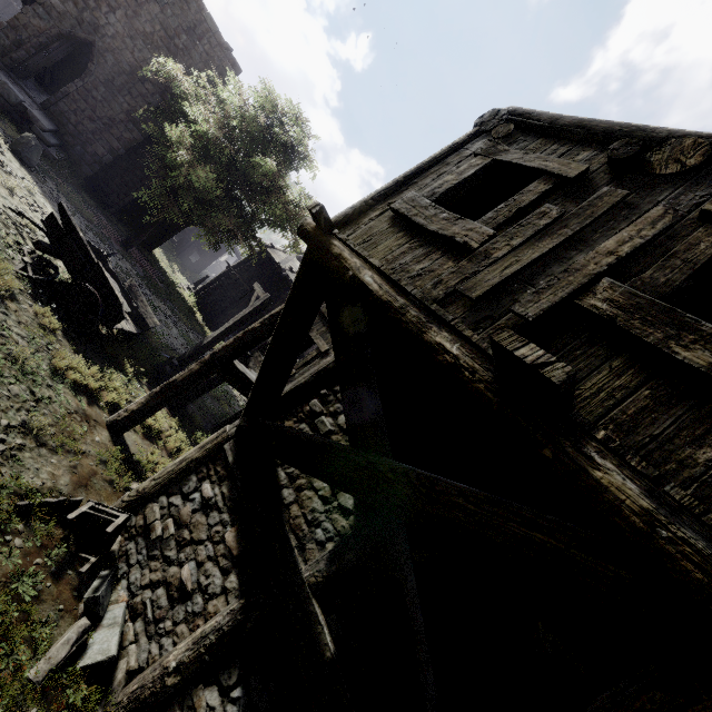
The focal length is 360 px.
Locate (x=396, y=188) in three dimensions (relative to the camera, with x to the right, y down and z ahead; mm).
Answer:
(495, -2043, 4344)

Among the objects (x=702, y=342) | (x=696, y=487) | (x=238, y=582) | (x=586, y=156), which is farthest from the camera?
(x=238, y=582)

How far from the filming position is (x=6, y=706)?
10.3 feet

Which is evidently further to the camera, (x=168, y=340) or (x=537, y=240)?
(x=168, y=340)

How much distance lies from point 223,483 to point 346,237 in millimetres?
3946

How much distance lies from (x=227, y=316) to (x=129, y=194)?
357 inches

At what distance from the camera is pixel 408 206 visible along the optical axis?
12.9 ft

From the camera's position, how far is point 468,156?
169 inches

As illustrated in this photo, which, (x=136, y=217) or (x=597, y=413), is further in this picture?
(x=136, y=217)

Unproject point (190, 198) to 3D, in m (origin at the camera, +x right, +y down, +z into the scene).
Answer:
(-6.69, -6.38, 14.42)

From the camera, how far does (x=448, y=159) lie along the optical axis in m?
4.38

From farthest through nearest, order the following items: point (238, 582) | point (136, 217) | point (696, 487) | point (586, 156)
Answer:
1. point (136, 217)
2. point (238, 582)
3. point (586, 156)
4. point (696, 487)

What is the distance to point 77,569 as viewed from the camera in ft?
15.2

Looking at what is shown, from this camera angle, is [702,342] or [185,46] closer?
[702,342]

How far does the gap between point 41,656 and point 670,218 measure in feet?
22.9

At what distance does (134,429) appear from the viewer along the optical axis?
809 cm

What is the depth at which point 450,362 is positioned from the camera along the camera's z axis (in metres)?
2.52

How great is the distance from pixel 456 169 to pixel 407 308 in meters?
2.23

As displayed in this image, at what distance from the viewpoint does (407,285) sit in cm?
312

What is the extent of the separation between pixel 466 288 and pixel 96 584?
5666 mm

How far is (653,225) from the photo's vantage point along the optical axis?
2.75 m

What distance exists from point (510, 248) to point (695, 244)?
122cm

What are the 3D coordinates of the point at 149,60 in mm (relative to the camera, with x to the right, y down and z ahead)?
(-10670, -15271, 18406)
